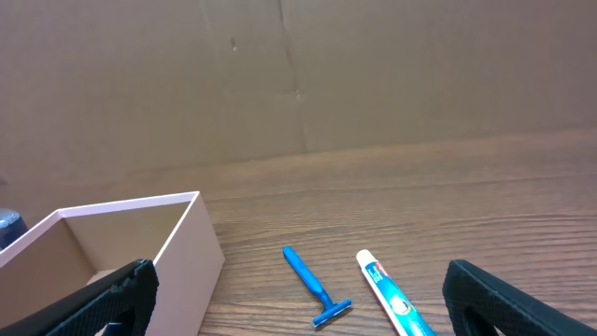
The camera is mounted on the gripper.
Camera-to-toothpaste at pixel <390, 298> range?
27.2 cm
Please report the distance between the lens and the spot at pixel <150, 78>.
60.9 cm
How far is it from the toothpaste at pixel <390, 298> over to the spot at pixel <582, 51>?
54.6 cm
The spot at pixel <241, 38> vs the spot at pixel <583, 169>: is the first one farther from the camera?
Yes
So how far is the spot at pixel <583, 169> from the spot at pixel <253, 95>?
54.3 cm
